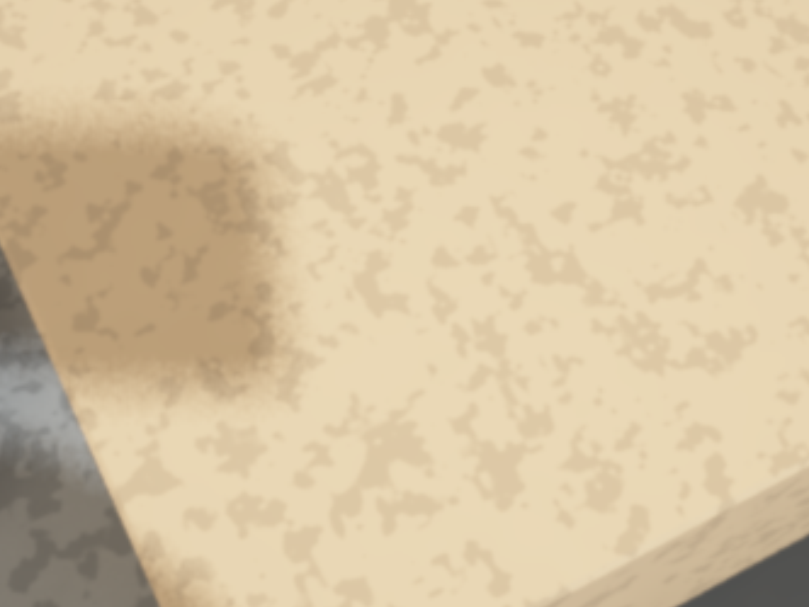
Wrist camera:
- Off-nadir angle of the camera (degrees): 30
